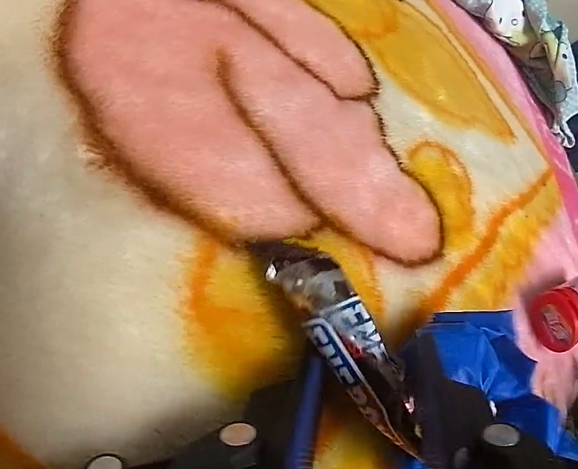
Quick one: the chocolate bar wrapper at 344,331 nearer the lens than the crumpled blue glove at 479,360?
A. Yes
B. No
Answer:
A
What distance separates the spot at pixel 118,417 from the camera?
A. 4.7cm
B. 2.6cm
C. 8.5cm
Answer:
C
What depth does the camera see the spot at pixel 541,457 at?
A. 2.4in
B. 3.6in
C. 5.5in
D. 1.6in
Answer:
A
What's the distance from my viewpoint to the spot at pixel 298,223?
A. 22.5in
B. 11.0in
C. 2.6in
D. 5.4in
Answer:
D
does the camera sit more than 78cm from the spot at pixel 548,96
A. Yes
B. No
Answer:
B
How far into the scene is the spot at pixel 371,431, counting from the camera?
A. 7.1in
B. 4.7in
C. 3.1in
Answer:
B
